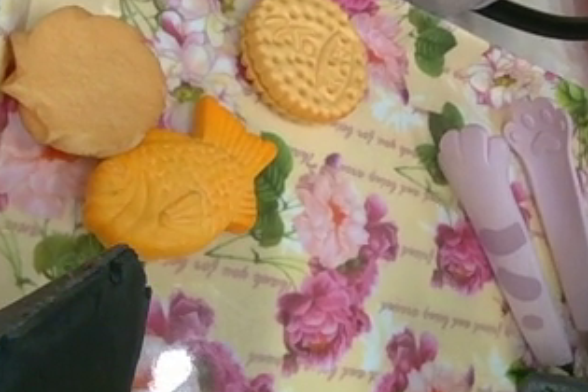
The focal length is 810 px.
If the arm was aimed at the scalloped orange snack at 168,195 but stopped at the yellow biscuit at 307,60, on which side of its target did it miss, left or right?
right
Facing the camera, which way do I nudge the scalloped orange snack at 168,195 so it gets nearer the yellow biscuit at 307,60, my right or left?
left
